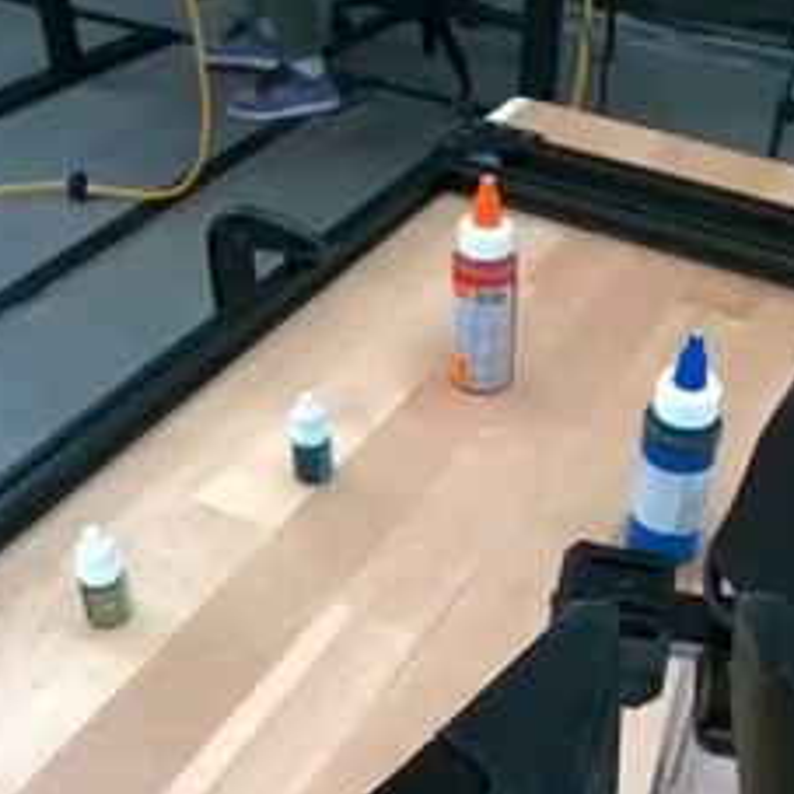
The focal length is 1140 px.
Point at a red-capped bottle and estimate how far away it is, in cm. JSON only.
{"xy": [484, 264], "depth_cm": 59.6}
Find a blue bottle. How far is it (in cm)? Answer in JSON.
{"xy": [687, 393], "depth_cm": 49.4}
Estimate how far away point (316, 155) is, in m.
2.78
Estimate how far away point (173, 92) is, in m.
2.99
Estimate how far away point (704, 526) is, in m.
0.57
